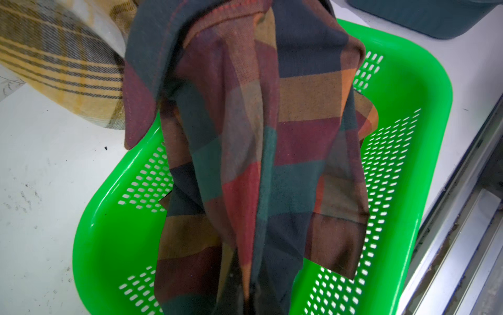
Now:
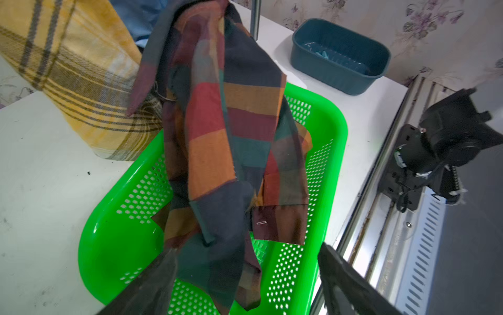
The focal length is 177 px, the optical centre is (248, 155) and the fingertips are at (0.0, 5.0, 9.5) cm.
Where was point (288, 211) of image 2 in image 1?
[334, 226]
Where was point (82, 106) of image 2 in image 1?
[22, 58]
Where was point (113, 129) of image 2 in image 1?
[91, 95]
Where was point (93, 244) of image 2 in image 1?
[90, 242]
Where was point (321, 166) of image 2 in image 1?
[395, 155]
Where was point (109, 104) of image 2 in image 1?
[69, 57]
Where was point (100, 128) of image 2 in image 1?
[70, 92]
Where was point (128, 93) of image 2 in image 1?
[95, 36]
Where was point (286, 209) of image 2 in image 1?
[332, 222]
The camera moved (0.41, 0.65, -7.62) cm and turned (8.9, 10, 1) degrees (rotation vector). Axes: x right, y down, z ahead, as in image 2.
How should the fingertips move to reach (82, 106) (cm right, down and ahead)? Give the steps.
Match in image 1: (22, 58)
Lens distortion: small
Corrected for the turn = (22, 58) rotated by (-8.9, -10, -1) degrees = (-59, 74)
Disparity in x = -59 - 82 = -141 px
Pixels from centre = -59 - 248 = -307 px
Depth = (focal length * move right - pixels from centre * move ahead) / disparity = (177 * 0.41 - (-307) * (-7.62)) / (-141) = (72.57 - 2339.34) / (-141) = -2266.77 / (-141) = 16.1 cm
Right of the camera: about -15.2 cm
Down from the camera: about -4.2 cm
From the fingertips = (right, down, depth) - fingertips = (-15.2, -4.2, 16.1) - (0.0, 5.0, 9.5) = (-15.2, -9.2, 6.6) cm
Between the fingers? no
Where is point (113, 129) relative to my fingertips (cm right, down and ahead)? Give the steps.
Match in image 1: (91, 95)
Lens distortion: small
Corrected for the turn = (91, 95) rotated by (-8.9, -10, -1) degrees = (33, 119)
Disparity in x = 33 - 113 = -80 px
Pixels from centre = 33 - 248 = -215 px
Depth = (focal length * move right - pixels from centre * move ahead) / disparity = (177 * 0.41 - (-215) * (-7.62)) / (-80) = (72.57 - 1638.3) / (-80) = -1565.73 / (-80) = 19.6 cm
Right of the camera: about -15.1 cm
Down from the camera: about -2.7 cm
From the fingertips = (right, down, depth) - fingertips = (-15.1, -2.7, 19.6) - (0.0, 5.0, 9.5) = (-15.1, -7.7, 10.1) cm
Between the fingers? no
